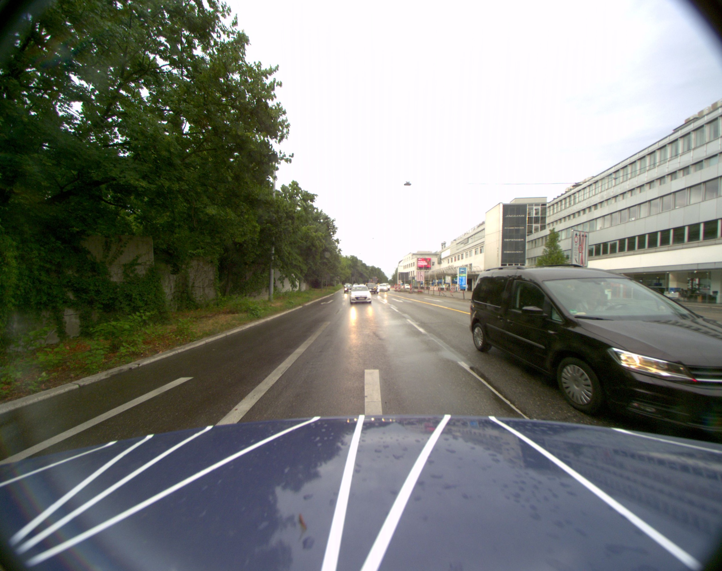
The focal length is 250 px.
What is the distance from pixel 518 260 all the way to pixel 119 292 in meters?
61.2

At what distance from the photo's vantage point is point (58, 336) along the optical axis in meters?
6.96

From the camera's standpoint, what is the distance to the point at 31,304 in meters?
6.17

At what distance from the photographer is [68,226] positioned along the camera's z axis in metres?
6.58

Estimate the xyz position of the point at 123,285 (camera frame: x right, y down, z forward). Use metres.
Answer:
(-7.83, -0.11, 8.32)

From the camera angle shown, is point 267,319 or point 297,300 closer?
point 267,319

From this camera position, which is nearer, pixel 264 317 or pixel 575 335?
pixel 575 335

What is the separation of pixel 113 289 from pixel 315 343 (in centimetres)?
665

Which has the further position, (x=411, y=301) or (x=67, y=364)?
(x=411, y=301)

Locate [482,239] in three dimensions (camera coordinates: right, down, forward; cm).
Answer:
(3063, -1234, 6467)

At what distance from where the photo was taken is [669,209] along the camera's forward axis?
91.6ft

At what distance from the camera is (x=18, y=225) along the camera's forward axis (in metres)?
5.92

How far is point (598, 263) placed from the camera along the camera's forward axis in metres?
33.8

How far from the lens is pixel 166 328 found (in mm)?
8802

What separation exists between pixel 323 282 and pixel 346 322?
3933 centimetres

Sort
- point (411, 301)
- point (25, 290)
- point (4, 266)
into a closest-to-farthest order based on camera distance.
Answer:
1. point (4, 266)
2. point (25, 290)
3. point (411, 301)

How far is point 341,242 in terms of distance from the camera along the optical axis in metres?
42.0

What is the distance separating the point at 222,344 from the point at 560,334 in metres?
8.38

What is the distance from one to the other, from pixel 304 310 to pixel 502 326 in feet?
45.2

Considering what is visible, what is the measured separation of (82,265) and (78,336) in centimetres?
209

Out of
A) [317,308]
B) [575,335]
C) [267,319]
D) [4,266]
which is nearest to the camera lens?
[575,335]

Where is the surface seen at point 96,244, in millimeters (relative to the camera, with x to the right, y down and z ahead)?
(-8240, -1338, 7850)

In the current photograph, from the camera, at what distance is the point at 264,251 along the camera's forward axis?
686 inches
